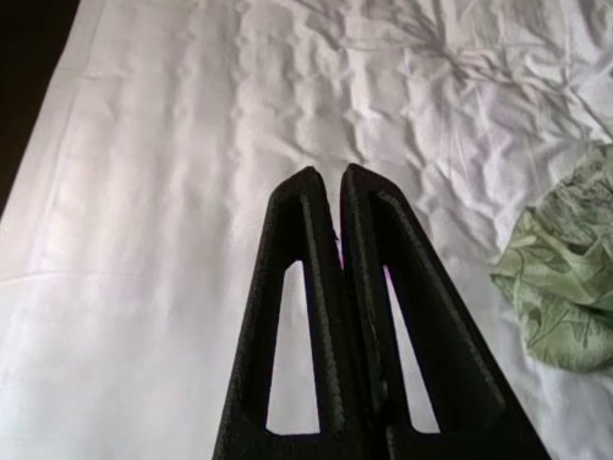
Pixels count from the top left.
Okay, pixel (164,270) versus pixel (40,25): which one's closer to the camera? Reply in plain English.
Of pixel (164,270) and pixel (40,25), the one in front from the camera's view is pixel (164,270).
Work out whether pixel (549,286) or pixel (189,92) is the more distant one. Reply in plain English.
Of pixel (549,286) and pixel (189,92), the more remote from the camera is pixel (189,92).
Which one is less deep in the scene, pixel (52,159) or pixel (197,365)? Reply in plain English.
Comparing pixel (52,159) with pixel (197,365), the nearer to the camera is pixel (197,365).
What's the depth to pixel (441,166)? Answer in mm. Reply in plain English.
Pixel (441,166) appears at a camera distance of 805 millimetres.
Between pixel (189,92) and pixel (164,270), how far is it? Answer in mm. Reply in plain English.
The segment joining pixel (164,270) and pixel (189,92) has a length of 251 millimetres.
